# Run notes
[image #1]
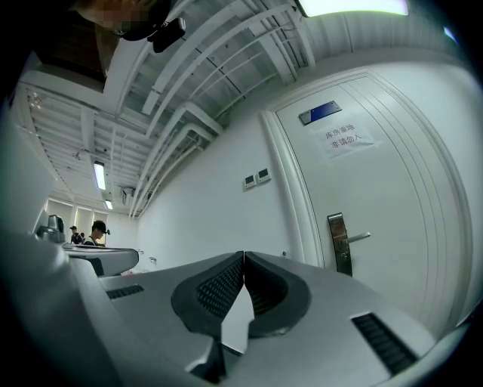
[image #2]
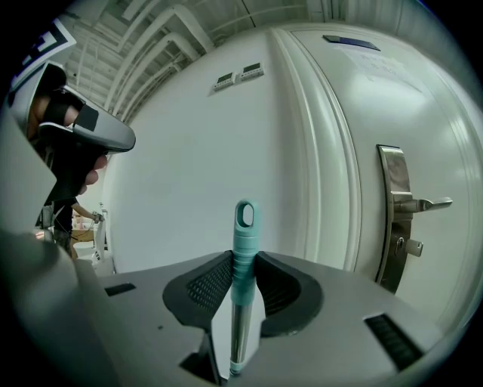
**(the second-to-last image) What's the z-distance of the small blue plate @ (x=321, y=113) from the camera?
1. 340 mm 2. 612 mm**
2

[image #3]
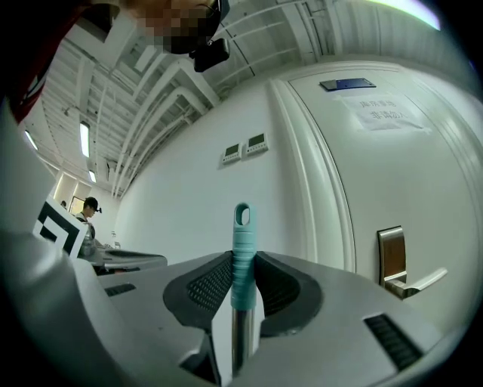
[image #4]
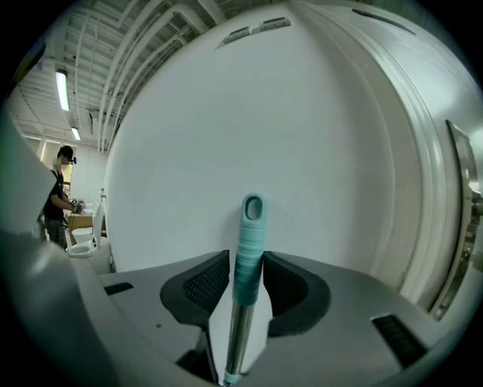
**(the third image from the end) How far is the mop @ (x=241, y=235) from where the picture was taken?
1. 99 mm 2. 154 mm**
1

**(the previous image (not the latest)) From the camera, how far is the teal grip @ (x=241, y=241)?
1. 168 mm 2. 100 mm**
2

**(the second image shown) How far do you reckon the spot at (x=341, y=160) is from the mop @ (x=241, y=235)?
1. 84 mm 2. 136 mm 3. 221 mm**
3

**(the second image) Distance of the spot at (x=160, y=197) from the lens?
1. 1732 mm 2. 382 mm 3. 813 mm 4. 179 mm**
2

